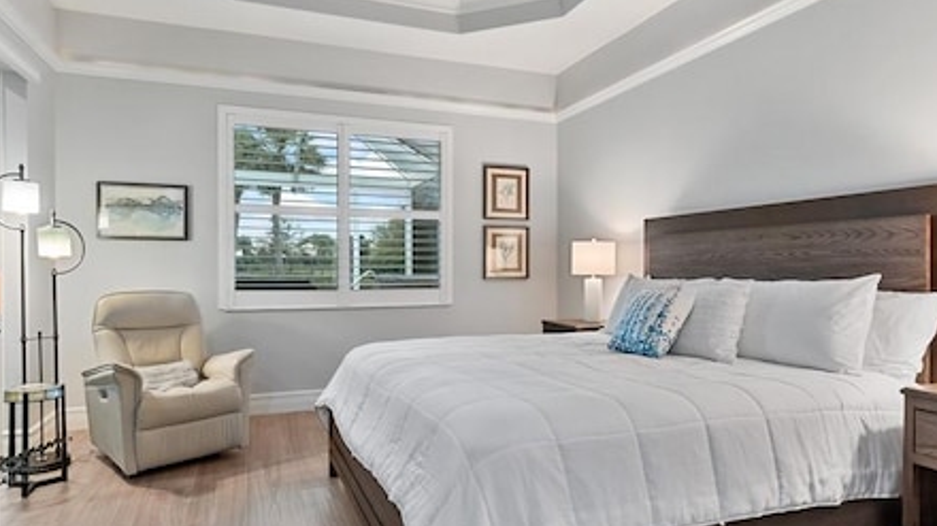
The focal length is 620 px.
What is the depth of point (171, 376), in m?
3.783
